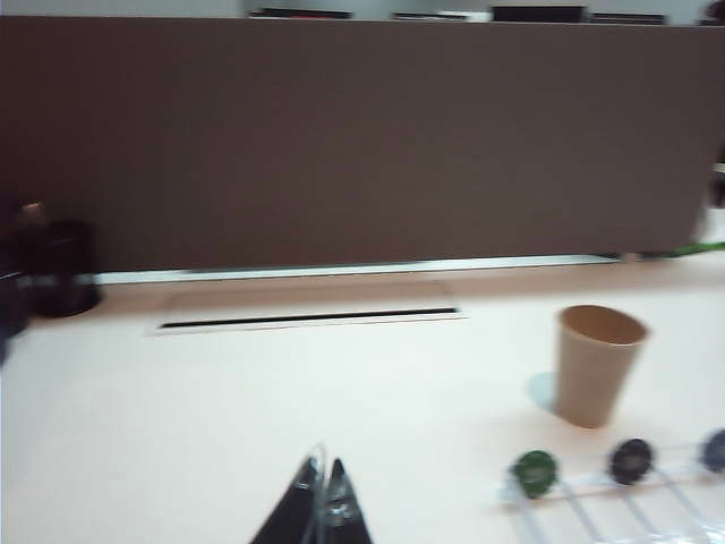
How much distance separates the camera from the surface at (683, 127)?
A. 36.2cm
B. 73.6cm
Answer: B.
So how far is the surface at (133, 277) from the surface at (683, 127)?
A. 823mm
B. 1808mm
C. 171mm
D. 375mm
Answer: A.
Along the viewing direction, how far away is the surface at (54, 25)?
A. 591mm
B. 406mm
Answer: A.
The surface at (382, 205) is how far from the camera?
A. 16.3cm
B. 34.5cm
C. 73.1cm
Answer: C.
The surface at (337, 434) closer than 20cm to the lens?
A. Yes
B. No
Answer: B.
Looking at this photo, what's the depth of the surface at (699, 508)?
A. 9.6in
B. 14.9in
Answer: B.
